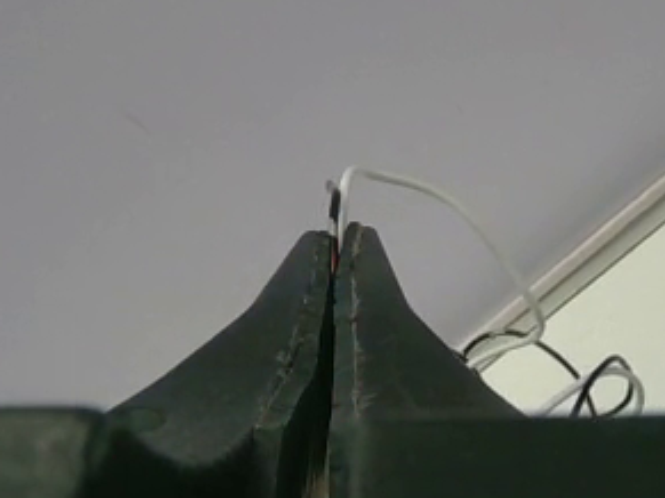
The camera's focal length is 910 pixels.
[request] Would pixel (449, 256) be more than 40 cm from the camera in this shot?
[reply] Yes.
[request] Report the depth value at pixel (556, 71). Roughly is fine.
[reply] 61 cm.
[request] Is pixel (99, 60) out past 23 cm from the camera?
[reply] Yes.
